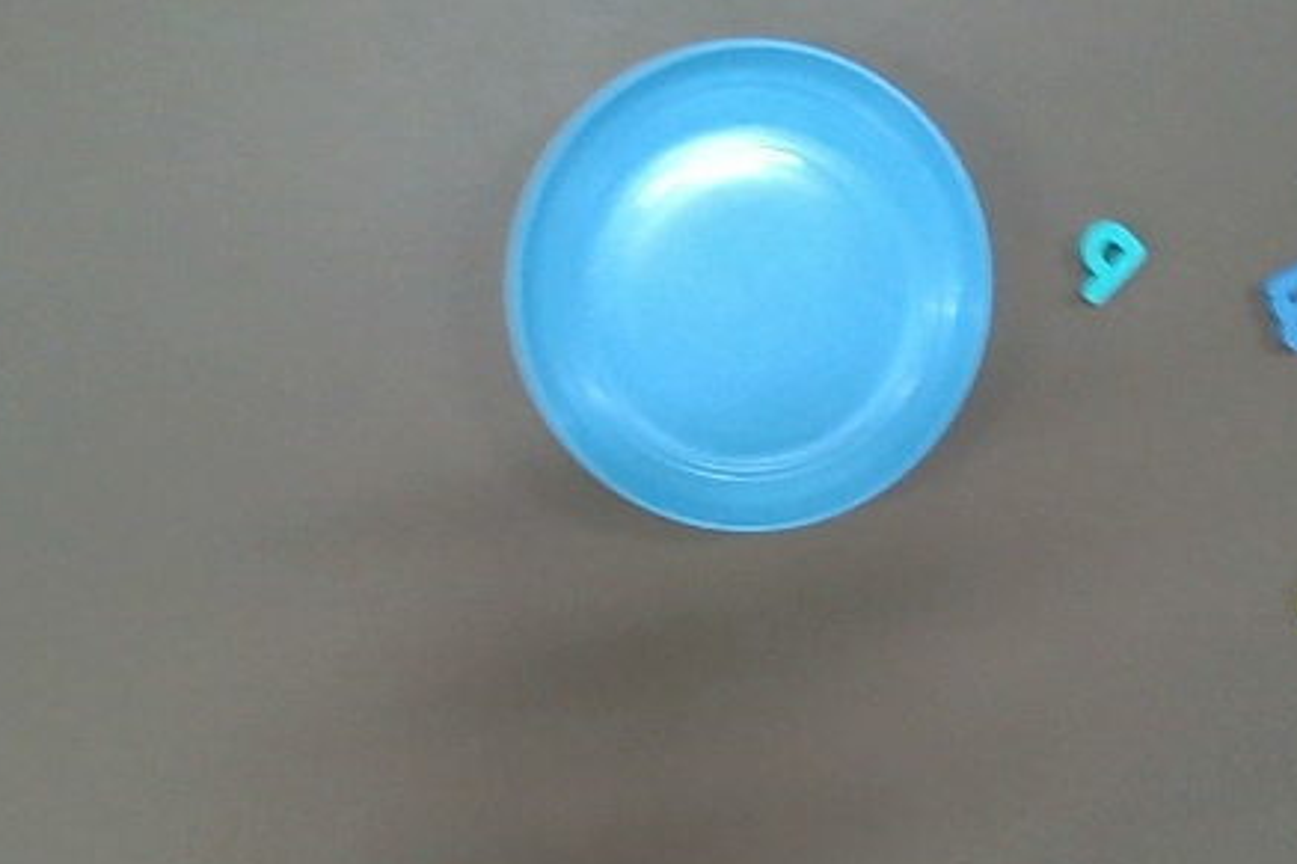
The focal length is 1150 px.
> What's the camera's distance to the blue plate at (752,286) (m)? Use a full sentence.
The distance from the camera to the blue plate at (752,286) is 0.49 m.
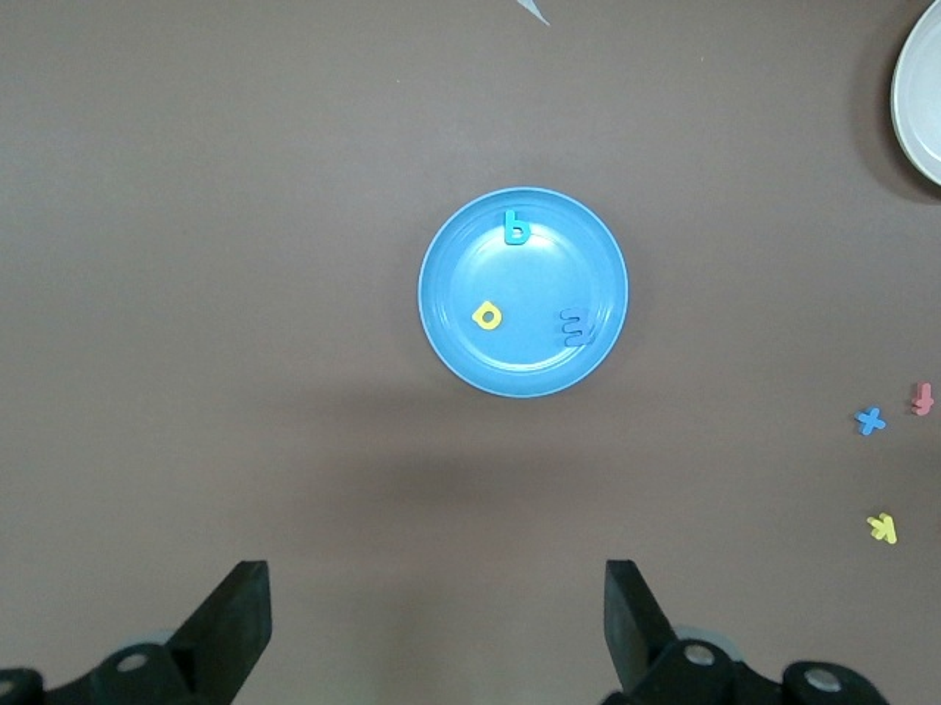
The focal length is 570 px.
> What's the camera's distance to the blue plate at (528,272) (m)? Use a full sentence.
The distance from the camera to the blue plate at (528,272) is 0.55 m.
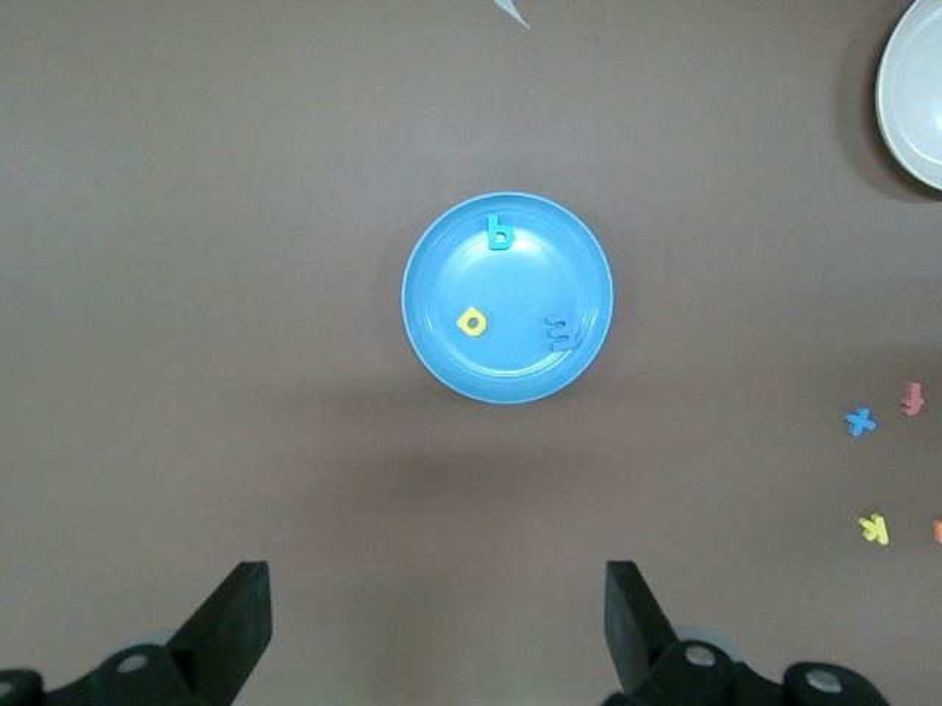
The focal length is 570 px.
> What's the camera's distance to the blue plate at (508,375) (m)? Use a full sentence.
The distance from the camera to the blue plate at (508,375) is 0.56 m.
